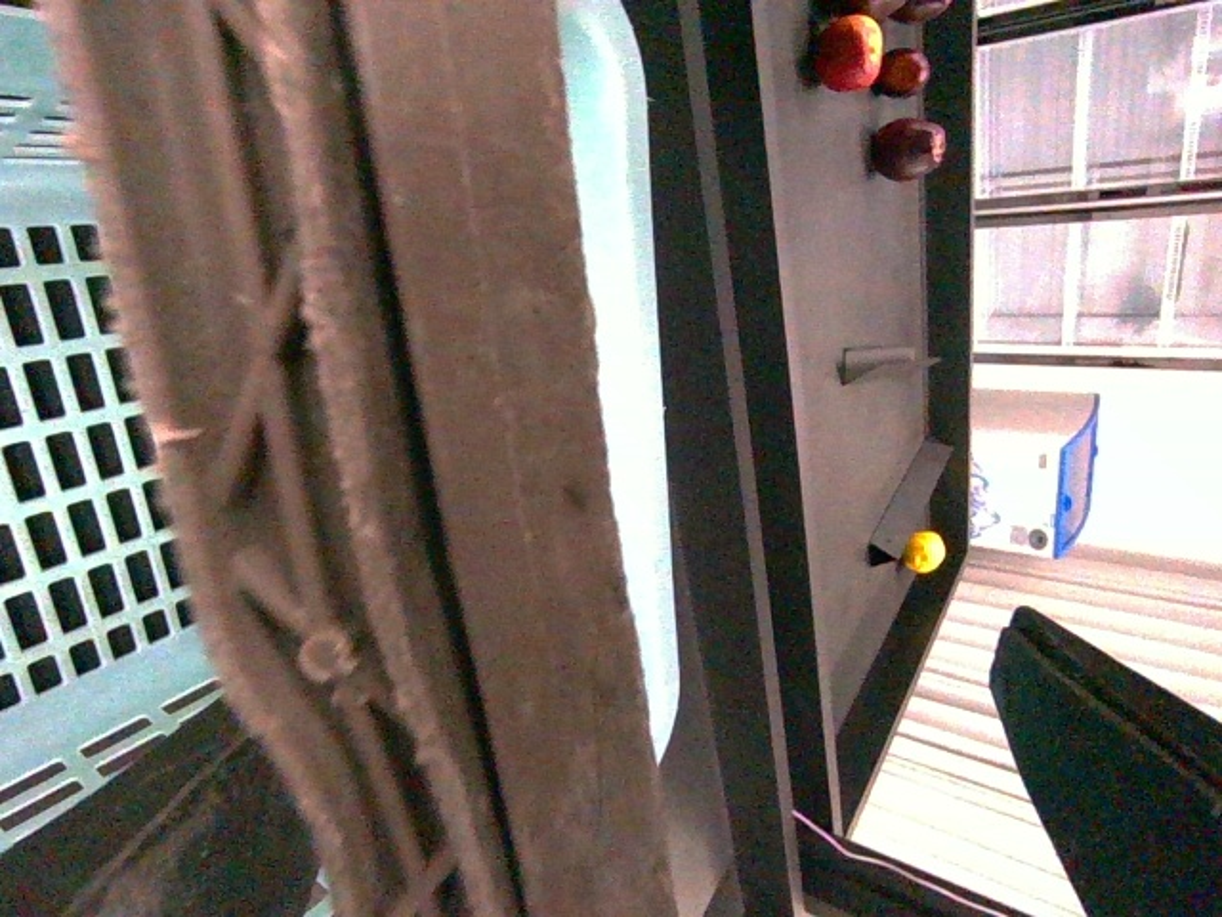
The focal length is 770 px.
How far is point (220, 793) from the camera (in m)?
0.077
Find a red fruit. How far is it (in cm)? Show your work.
Pixel: (850, 42)
Endpoints: (816, 52), (881, 52)
Apparent span = 881 - 816 = 65 px
Actual span ~ 6.8 cm
Distance = focal length * actual span / apparent span = 770 * 6.8 / 65 = 80.6 cm
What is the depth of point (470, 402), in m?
0.076
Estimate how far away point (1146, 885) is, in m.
0.078
